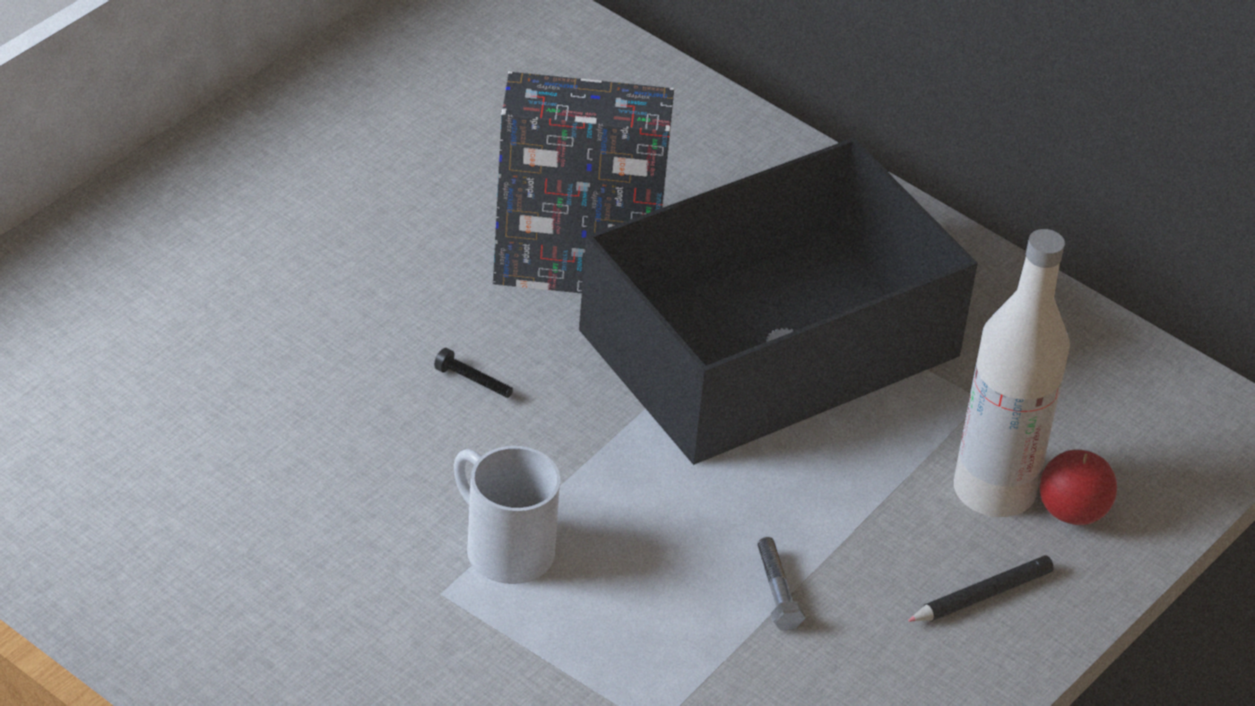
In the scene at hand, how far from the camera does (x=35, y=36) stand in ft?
9.914

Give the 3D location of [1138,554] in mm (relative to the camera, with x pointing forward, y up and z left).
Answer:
(2917, -180, -455)

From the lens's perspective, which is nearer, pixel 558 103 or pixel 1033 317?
pixel 1033 317

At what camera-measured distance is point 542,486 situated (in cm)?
284.8

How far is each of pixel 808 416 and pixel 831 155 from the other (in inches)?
10.50

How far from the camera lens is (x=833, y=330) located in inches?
115.87

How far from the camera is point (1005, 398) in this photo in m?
2.838

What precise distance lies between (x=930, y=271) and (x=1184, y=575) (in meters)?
0.383

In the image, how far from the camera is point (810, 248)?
3.175m

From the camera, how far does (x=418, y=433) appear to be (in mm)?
2966

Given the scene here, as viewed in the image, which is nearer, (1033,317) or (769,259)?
(1033,317)

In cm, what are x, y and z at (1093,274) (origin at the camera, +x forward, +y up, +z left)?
(330.9, 7.9, -47.1)

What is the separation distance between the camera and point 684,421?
2.944 meters

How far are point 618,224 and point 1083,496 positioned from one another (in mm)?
493

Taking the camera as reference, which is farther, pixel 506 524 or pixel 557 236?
pixel 557 236

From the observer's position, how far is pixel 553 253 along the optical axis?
3.079 m

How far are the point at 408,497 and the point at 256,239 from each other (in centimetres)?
36.7
